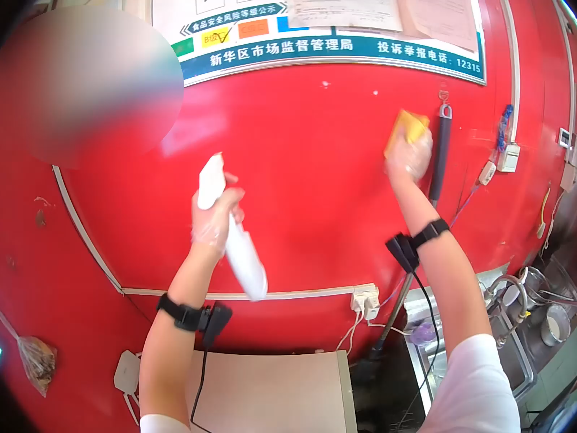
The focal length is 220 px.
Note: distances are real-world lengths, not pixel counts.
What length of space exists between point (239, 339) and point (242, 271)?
75.5 centimetres

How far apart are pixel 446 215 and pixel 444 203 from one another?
4.5 cm

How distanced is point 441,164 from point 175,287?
0.55m

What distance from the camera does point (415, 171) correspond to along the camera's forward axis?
1.066 ft

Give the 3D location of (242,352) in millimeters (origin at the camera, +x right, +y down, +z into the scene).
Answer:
(-225, 642, 896)

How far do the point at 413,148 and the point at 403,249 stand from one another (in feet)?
0.56

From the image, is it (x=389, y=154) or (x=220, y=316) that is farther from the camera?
(x=389, y=154)

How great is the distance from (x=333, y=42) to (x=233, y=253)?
39.5cm

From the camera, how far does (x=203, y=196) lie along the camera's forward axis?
0.848 feet

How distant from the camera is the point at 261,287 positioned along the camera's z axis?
0.39 meters

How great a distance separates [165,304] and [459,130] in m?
0.64

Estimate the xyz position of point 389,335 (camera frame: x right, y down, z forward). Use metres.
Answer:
(0.404, 0.487, 0.737)

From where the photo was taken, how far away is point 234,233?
31.3 centimetres

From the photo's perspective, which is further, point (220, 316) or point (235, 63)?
point (235, 63)

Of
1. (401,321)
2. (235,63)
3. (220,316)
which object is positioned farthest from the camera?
(401,321)

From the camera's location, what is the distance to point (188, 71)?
322mm

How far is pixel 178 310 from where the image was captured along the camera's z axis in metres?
0.24

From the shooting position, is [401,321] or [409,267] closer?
[409,267]

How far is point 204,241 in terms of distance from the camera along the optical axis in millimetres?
263

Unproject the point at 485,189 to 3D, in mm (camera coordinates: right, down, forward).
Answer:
(558, -76, 443)

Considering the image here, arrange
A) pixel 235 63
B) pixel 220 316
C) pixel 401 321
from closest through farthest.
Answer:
pixel 220 316 < pixel 235 63 < pixel 401 321

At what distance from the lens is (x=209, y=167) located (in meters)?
0.27

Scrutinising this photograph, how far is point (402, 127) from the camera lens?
0.35 meters
